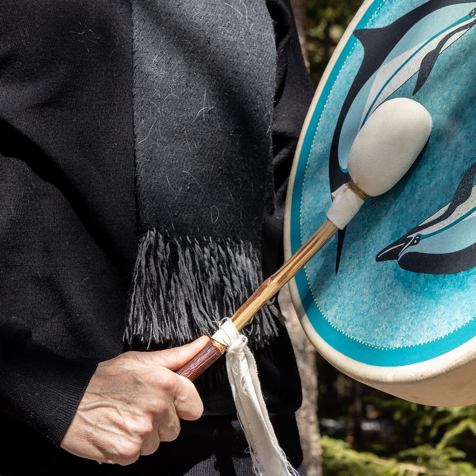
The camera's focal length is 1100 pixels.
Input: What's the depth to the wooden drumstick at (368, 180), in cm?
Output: 84.6
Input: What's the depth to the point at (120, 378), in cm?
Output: 74.9
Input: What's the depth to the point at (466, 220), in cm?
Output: 79.0
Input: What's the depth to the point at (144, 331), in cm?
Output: 80.9
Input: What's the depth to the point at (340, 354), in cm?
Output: 84.5
